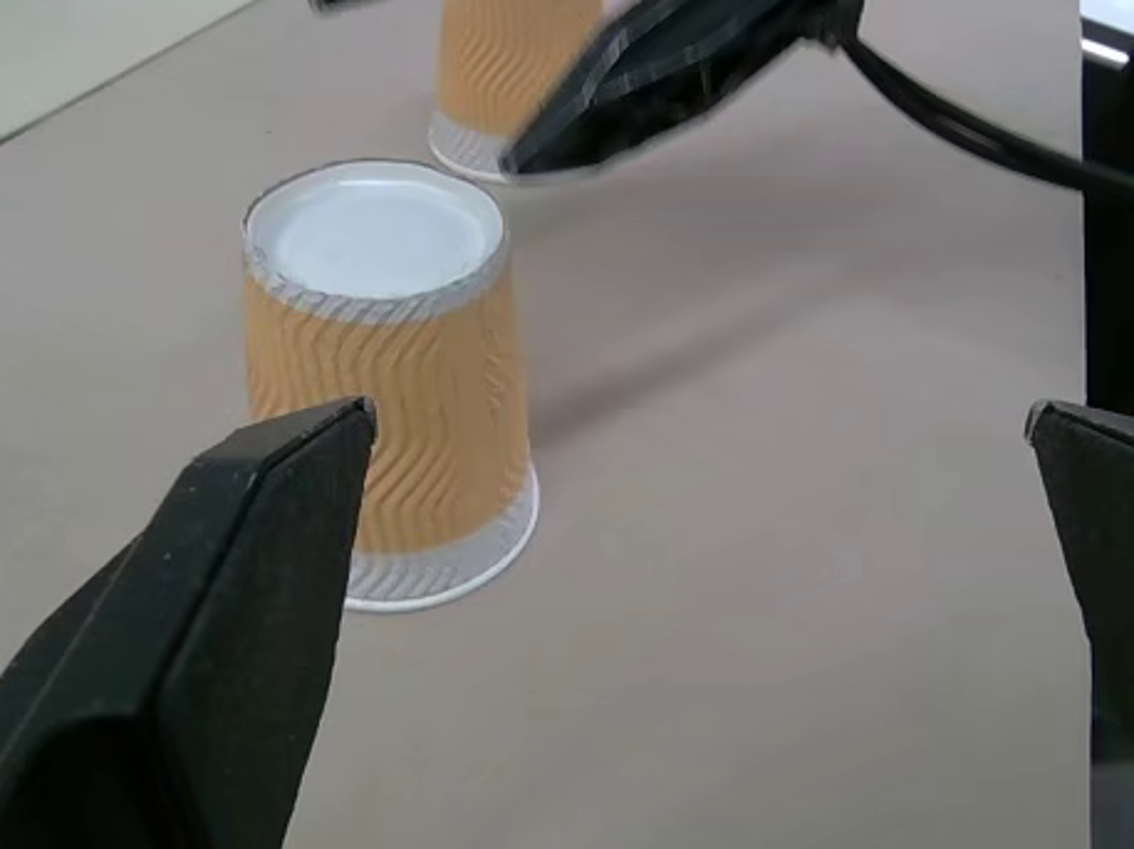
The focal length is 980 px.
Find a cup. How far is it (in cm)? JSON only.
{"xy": [380, 293], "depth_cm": 18.6}
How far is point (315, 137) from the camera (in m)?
0.38
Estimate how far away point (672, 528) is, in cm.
25.4
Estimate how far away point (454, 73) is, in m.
0.35
